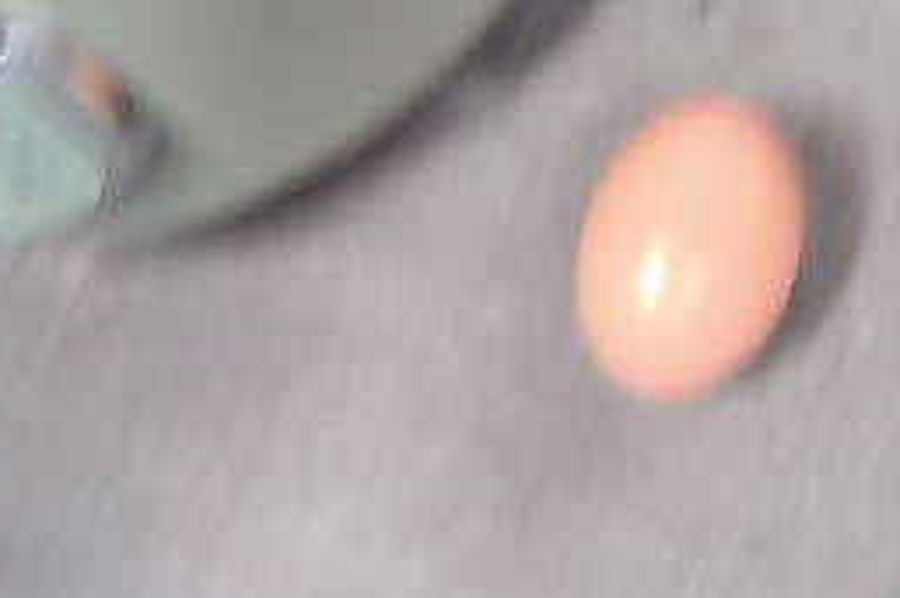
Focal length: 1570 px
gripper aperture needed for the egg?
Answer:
I'd say 4.3cm.
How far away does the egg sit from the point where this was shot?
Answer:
Its depth is about 30.7cm.
